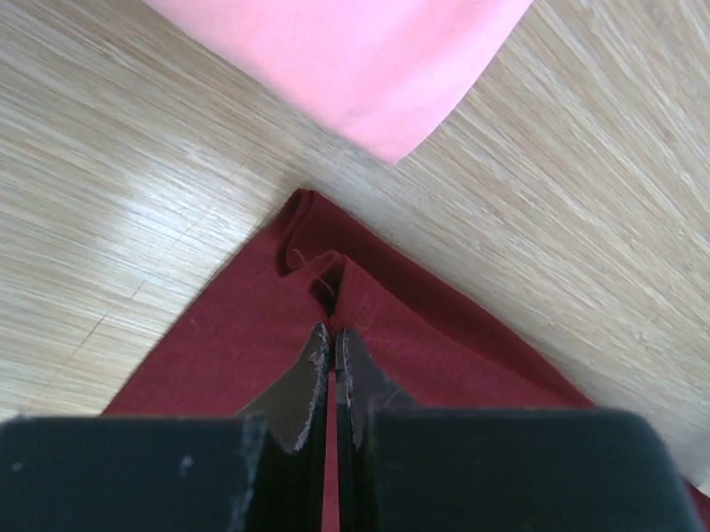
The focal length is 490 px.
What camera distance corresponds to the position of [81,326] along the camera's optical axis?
209 mm

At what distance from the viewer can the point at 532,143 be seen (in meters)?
0.236

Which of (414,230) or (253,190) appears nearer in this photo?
(253,190)

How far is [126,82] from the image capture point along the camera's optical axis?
0.167 meters

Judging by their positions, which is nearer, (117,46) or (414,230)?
(117,46)

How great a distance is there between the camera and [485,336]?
0.290m

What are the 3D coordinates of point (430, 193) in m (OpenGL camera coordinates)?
(0.036, 0.034, -0.232)

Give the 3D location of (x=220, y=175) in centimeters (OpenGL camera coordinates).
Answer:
(-5.4, 3.6, -19.5)

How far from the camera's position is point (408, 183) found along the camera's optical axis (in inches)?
8.88

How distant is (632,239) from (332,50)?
222 millimetres

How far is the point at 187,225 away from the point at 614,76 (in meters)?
0.208

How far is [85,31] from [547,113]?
7.58 inches

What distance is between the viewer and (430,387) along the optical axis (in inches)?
11.29

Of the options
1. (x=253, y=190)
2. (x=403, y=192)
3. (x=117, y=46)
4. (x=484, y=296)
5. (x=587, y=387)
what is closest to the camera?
(x=117, y=46)

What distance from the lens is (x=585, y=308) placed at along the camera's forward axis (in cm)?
31.5

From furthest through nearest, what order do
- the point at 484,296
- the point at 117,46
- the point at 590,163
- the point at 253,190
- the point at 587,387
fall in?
the point at 587,387
the point at 484,296
the point at 590,163
the point at 253,190
the point at 117,46

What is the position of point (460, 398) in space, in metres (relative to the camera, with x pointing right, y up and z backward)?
(0.065, -0.081, -0.298)

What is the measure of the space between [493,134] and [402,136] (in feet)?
0.175

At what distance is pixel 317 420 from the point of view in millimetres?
76

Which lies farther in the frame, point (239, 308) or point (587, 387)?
point (587, 387)

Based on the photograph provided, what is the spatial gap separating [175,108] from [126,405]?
148mm

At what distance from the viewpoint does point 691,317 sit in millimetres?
361

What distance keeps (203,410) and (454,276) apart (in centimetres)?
15.0
